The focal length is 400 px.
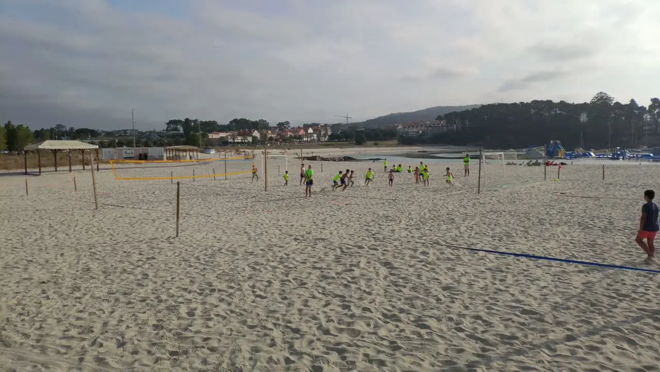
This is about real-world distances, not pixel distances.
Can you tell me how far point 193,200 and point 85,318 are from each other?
979 cm

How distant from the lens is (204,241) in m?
7.93

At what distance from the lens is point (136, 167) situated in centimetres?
3603

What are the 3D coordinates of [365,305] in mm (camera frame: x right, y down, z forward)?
(417, 1411, 4672)

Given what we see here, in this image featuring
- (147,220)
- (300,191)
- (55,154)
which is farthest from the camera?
(55,154)

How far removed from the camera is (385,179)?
21.7 meters

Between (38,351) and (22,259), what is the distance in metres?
3.93

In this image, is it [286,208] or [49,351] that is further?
[286,208]

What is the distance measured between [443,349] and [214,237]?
5.74 meters

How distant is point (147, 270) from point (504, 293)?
515cm

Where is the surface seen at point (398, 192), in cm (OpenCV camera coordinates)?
(266, 27, 1527)

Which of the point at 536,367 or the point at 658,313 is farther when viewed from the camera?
the point at 658,313

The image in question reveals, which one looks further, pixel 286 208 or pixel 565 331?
pixel 286 208

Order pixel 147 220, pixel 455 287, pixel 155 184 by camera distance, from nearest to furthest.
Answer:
1. pixel 455 287
2. pixel 147 220
3. pixel 155 184

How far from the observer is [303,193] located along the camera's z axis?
1564 centimetres

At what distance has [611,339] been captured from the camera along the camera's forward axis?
149 inches

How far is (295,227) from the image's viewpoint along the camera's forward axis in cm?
918

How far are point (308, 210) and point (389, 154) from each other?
212 ft

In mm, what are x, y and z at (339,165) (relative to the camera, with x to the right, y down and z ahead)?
(894, -2070, 39188)

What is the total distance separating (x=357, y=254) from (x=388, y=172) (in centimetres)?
2020

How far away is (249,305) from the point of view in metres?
4.73

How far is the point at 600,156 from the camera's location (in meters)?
50.5

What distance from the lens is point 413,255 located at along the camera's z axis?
21.9 feet
